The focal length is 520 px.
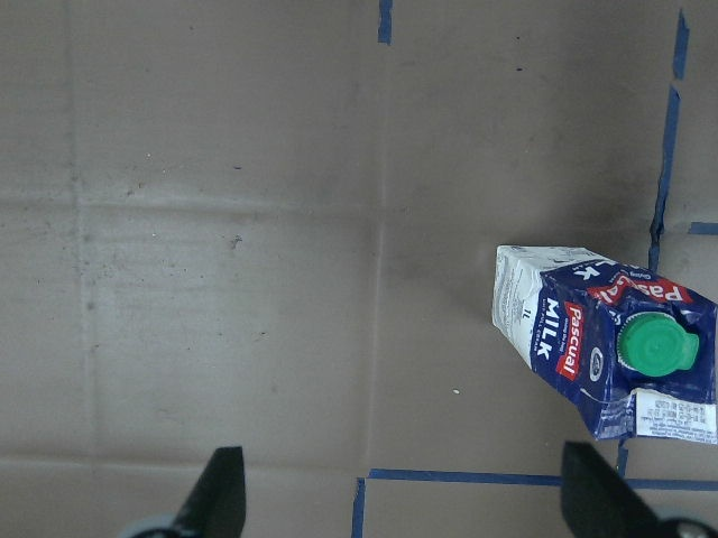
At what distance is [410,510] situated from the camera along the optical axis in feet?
1.57

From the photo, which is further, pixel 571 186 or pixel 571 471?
pixel 571 186

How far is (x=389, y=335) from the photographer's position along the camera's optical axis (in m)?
0.45

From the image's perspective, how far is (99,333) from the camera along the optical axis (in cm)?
44.7

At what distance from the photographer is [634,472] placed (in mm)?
471

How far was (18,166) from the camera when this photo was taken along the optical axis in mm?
423

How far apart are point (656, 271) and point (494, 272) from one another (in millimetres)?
138

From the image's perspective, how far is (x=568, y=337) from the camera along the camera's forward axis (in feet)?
0.98

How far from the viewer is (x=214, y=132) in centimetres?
41.8

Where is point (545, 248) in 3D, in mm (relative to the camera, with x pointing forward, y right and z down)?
(422, 150, -18)

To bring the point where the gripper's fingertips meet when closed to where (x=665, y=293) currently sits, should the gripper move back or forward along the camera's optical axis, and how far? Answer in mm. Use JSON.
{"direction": "forward", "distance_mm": 115}

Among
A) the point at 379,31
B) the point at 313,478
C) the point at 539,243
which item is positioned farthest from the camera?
the point at 313,478

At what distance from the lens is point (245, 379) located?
45.5 centimetres

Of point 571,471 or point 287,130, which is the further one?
point 287,130

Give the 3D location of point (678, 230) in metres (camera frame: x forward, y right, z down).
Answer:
(0.432, 0.264, -0.034)

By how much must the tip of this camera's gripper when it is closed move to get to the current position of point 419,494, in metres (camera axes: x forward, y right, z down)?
(0.314, 0.041, 0.147)

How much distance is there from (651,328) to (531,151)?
209mm

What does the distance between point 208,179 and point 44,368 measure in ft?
0.73

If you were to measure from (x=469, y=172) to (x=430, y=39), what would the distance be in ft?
0.35

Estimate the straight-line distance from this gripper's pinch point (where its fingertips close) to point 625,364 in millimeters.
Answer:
160

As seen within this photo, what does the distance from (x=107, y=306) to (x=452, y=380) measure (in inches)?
11.95

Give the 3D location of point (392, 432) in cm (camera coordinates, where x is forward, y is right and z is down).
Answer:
(46.4, 2.8, 14.4)

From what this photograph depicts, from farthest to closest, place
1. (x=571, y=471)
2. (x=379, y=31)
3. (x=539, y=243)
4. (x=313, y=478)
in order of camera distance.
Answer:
(x=313, y=478) → (x=539, y=243) → (x=379, y=31) → (x=571, y=471)

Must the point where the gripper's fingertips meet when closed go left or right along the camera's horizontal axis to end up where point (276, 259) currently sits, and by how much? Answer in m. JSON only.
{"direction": "left", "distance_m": 0.083}

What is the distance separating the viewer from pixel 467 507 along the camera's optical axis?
1.565 feet

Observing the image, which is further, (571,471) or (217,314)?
(217,314)

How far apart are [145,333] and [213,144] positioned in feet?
0.56
